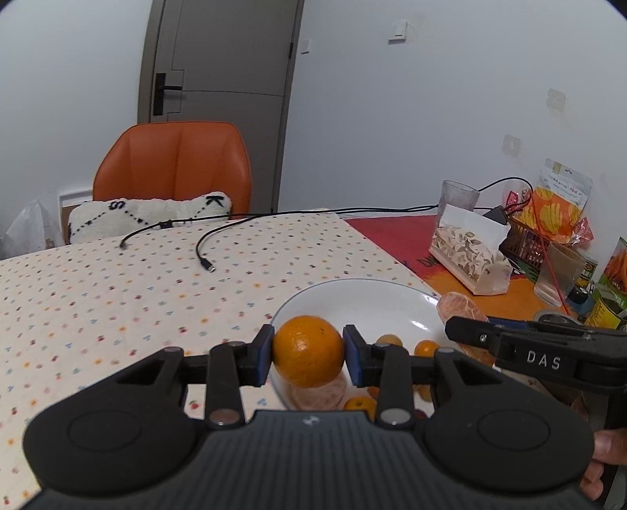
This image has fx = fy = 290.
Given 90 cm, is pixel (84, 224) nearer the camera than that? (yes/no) Yes
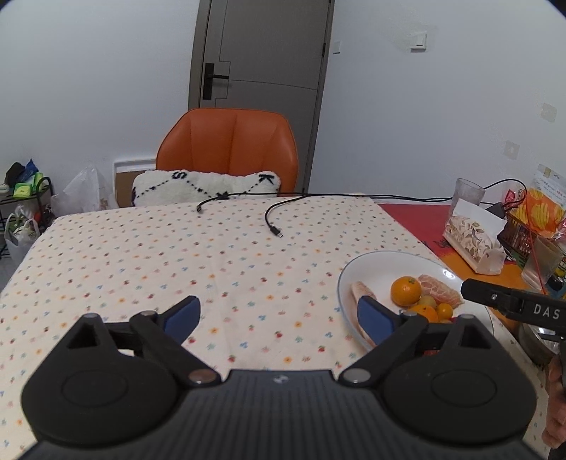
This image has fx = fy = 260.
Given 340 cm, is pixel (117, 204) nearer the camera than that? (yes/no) Yes
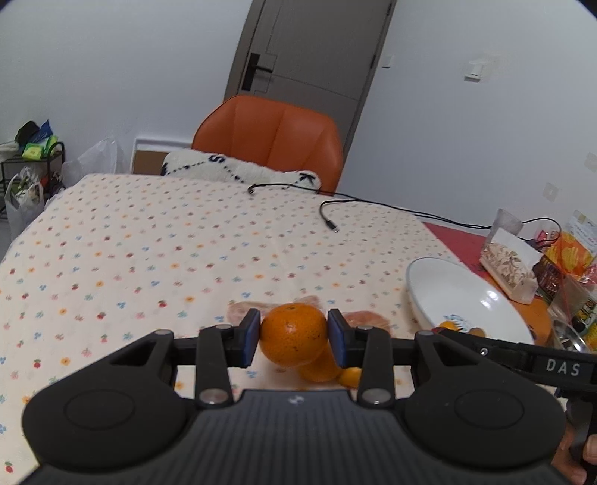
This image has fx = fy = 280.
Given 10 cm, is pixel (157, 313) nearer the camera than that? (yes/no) No
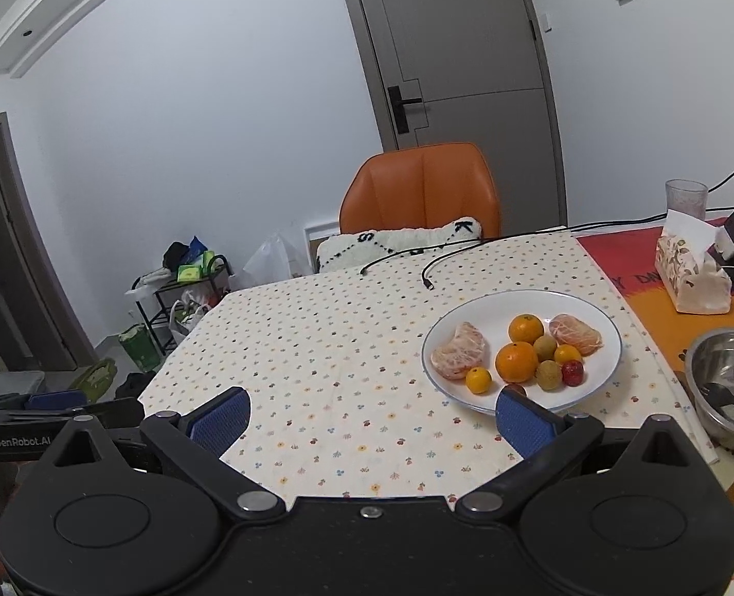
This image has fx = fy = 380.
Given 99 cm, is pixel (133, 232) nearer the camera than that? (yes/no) No
